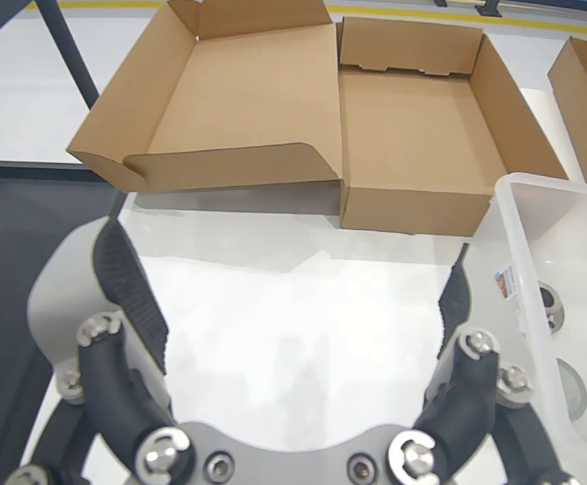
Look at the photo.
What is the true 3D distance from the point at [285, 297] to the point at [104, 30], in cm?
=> ~189.3 cm.
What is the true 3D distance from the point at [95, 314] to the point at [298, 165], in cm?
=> ~22.3 cm.
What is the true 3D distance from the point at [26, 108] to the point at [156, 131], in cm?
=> ~125.4 cm.
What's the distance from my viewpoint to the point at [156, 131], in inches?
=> ~14.8 in.
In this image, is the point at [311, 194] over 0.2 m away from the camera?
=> Yes.
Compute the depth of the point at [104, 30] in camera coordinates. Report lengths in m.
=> ~1.560 m.
